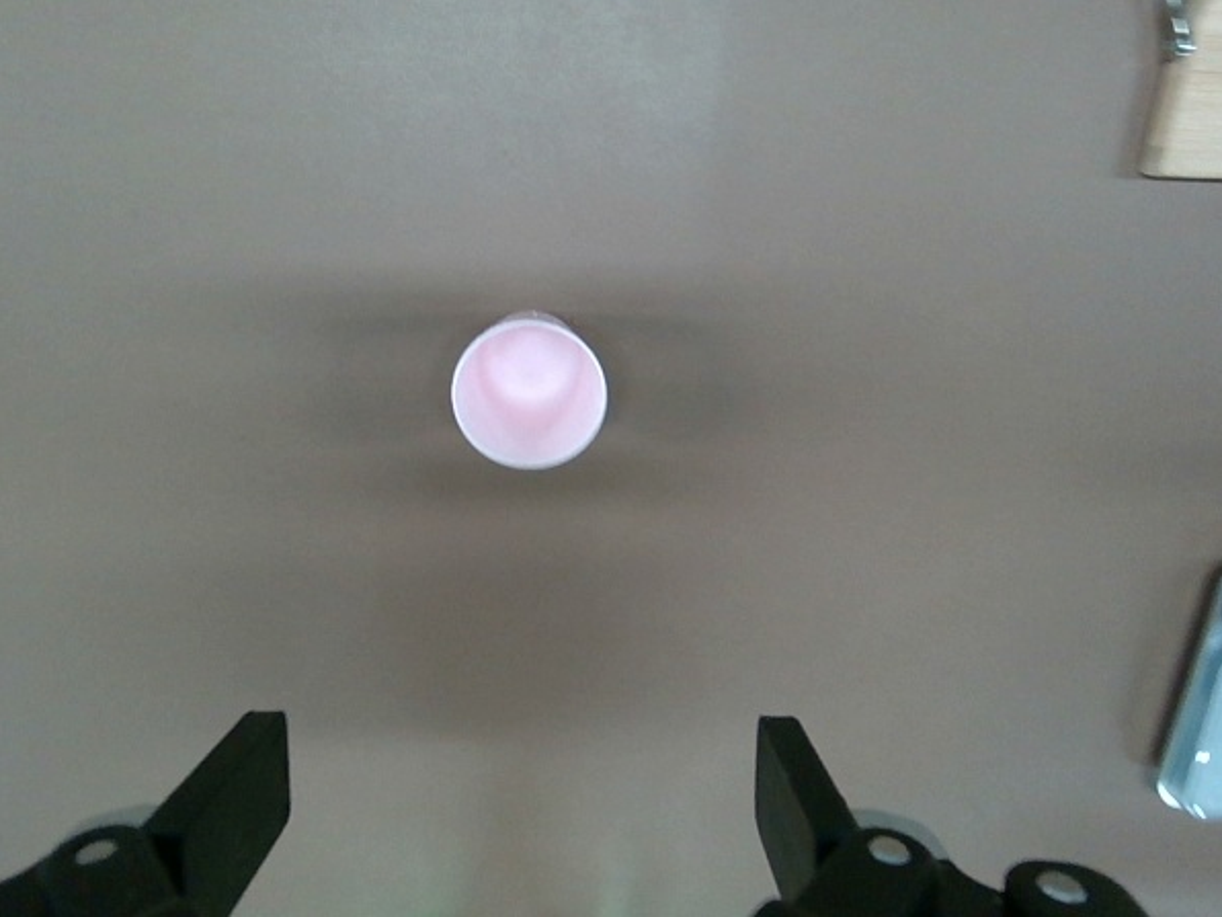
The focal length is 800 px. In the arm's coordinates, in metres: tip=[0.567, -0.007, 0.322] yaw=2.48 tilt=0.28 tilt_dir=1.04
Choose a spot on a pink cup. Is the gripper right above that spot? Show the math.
Pink cup: pixel (525, 382)
Spot straight below the gripper: (535, 357)
Error right in the image ≈ -0.006 m
Error up in the image ≈ -0.014 m
Image right, in the arm's axes = (cos(yaw), sin(yaw)) = (cos(2.48), sin(2.48)) = (-0.789, 0.614)
Image up, in the arm's axes = (-sin(yaw), cos(yaw)) = (-0.614, -0.789)
Move = error right × image right + error up × image up = -0.006 × (-0.789, 0.614) + (-0.014) × (-0.614, -0.789) = (0.013, 0.007) m
Target = tip + move = (0.567, -0.007) + (0.013, 0.007) = (0.580, 0.000) m
Length of the move = √(0.013² + 0.007²) = 0.015 m
Lined up (within 0.02 m)? 0.015 < 0.02, so yes
